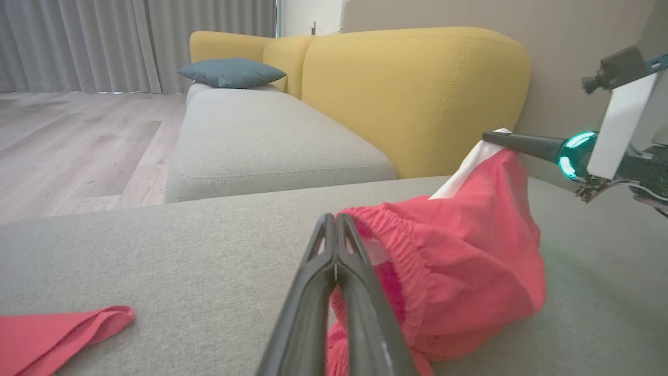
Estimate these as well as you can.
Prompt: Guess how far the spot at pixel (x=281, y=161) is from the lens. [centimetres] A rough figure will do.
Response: 58 cm

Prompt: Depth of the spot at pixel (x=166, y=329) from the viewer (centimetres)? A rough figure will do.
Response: 19 cm

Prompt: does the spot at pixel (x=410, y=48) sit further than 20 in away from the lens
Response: yes

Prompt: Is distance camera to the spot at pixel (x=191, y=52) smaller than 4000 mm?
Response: yes

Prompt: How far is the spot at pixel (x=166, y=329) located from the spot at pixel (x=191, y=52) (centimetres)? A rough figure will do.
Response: 285 cm

